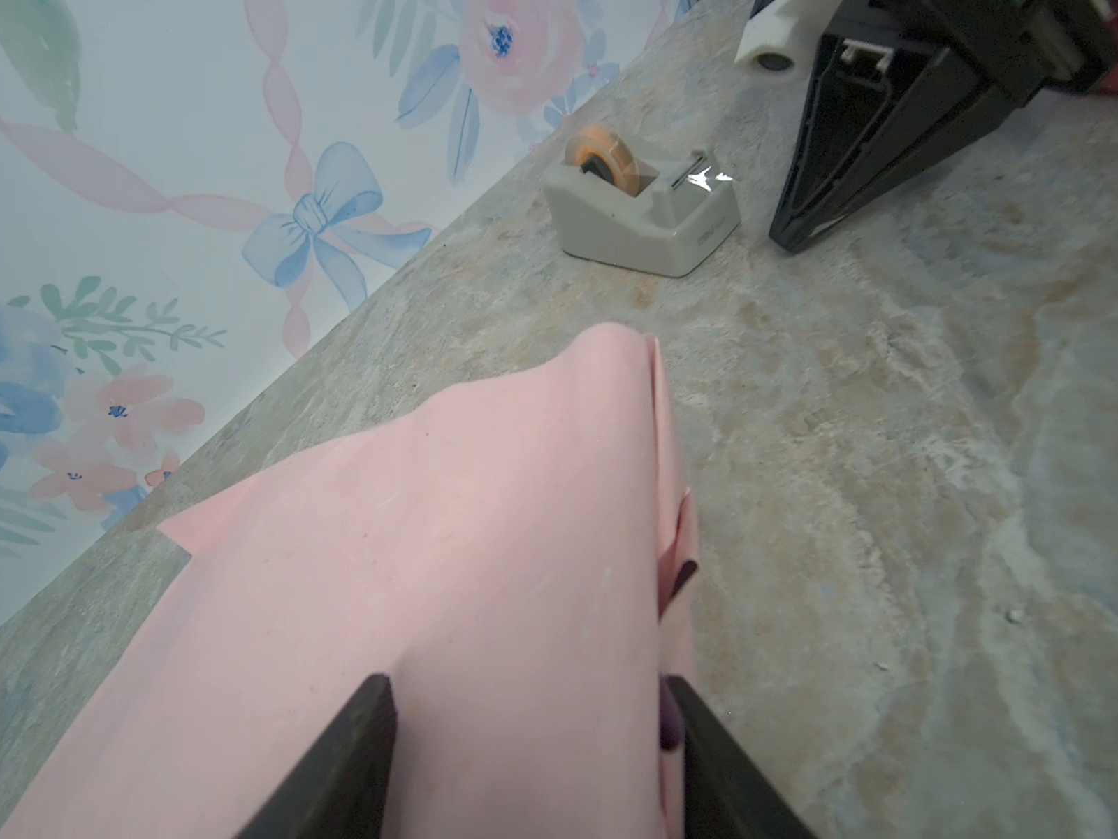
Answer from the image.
[request] Would a robot that picked up the grey tape dispenser and carried it to the paper-covered form need to move it farther from the camera or closer to the camera? Answer in JSON.
[reply] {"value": "closer"}
[request] To drag the paper-covered form across to the grey tape dispenser, does it go up or down in the image? Answer in JSON.
[reply] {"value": "up"}
[request] To bring the grey tape dispenser to the paper-covered form, is the motion to the right or to the left in the image? Answer in JSON.
[reply] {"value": "left"}
